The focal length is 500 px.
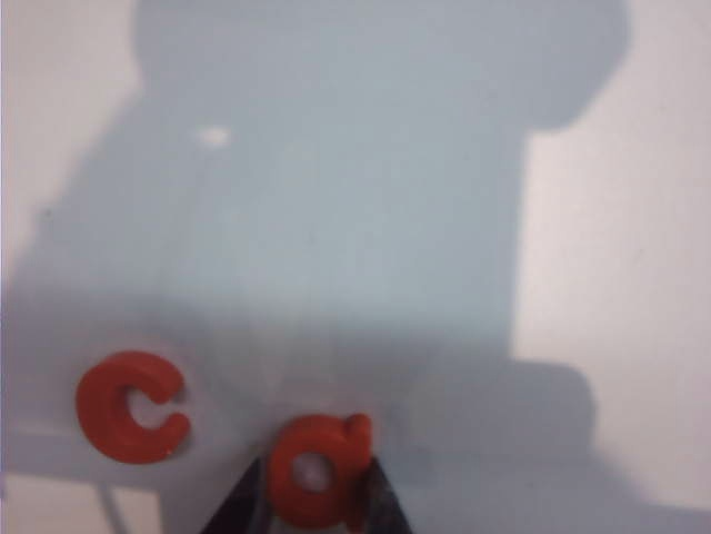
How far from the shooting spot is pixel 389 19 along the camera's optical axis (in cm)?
8.3

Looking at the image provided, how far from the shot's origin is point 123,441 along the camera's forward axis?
10.5 cm

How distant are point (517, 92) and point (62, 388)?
0.11 meters

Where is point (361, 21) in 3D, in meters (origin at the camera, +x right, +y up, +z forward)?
(0.000, 0.040, 0.084)

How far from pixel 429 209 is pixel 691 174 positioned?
4.2 cm

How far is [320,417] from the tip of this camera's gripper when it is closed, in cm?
0.8

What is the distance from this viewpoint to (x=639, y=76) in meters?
0.08

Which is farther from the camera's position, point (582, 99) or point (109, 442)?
point (109, 442)

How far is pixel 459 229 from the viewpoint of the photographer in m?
0.09

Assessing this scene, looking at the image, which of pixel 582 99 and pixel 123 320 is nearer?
pixel 582 99

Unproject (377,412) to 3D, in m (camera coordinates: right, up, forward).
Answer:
(0.003, -0.029, 0.101)

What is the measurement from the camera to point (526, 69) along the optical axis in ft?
0.27

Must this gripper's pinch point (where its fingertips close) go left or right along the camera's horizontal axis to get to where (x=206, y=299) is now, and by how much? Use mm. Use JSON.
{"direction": "left", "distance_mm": 22}

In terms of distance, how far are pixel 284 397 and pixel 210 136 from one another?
0.05 m

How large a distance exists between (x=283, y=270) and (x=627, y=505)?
0.08 m

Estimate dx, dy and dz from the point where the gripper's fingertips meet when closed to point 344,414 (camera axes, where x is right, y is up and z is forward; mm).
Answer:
(6, 7, 6)

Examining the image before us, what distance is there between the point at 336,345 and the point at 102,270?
0.163ft

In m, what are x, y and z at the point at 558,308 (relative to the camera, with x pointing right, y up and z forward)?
(0.035, -0.008, 0.091)

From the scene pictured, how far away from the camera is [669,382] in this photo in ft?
0.30

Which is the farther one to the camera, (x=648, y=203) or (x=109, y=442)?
(x=109, y=442)

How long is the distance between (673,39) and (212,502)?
12.4 cm

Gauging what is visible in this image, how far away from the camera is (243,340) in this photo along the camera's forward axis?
0.10 metres

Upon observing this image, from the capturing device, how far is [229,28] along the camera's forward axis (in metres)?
0.09

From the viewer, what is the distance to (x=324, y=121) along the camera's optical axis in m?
0.09
